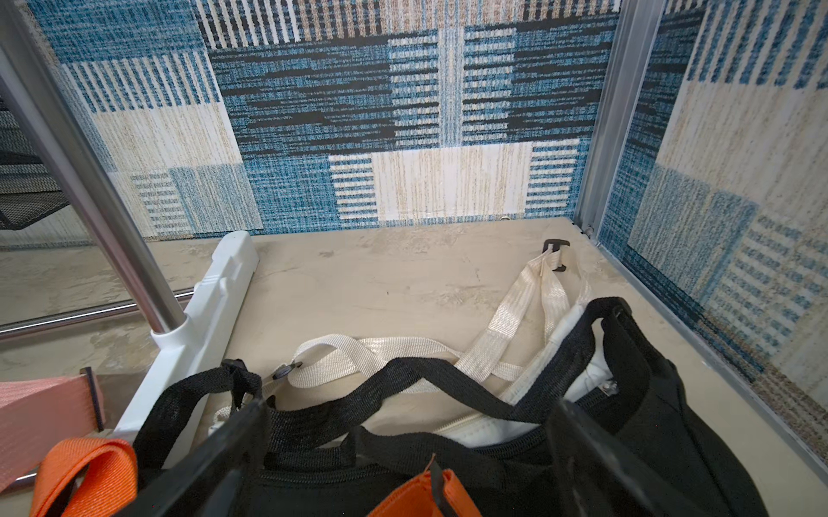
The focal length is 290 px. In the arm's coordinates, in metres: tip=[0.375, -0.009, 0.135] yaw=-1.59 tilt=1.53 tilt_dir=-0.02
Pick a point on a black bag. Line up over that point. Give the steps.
Black bag: pixel (650, 425)
Spot straight below the gripper: below the image
Offset right in the image ≈ 0.118 m
Offset up in the image ≈ 0.033 m
Image right, in the arm's axes = (cos(yaw), sin(yaw)) = (cos(-1.59), sin(-1.59)) = (-0.019, -1.000)
Image up, in the arm's axes = (-sin(yaw), cos(yaw)) = (1.000, -0.019)
Move = offset right × image right + offset up × image up = 0.118 × (-0.019, -1.000) + 0.033 × (1.000, -0.019) = (0.031, -0.119) m
Goal = tip + move = (0.375, -0.009) + (0.031, -0.119) = (0.406, -0.128) m
Length of the move = √(0.031² + (-0.119)²) = 0.123 m
Lined up before moving (within 0.02 m)? 0.123 ≥ 0.02, so no
